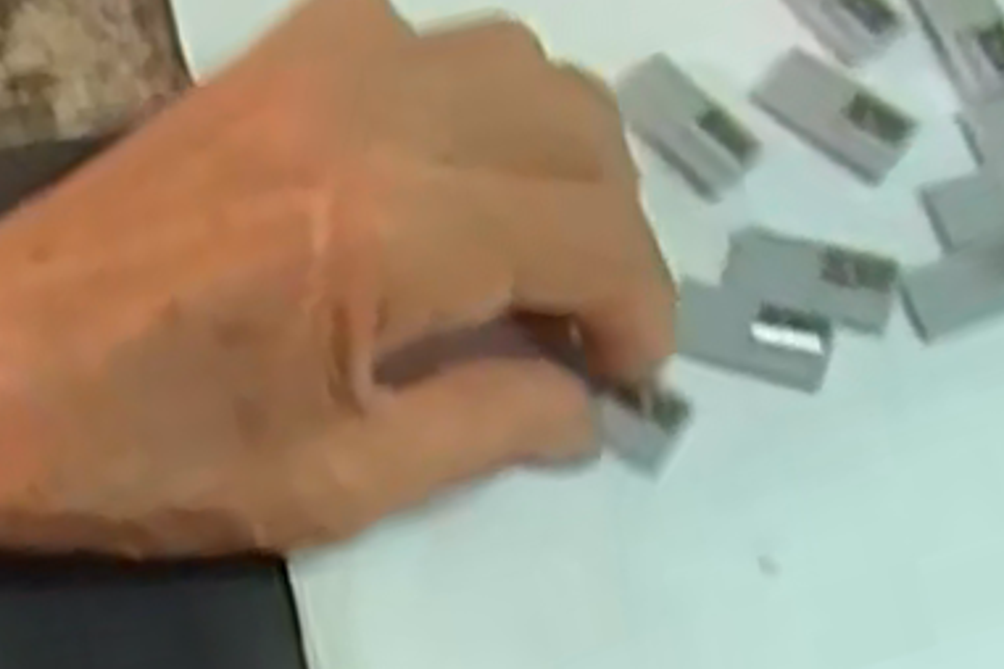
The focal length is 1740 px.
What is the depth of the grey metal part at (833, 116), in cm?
30.9
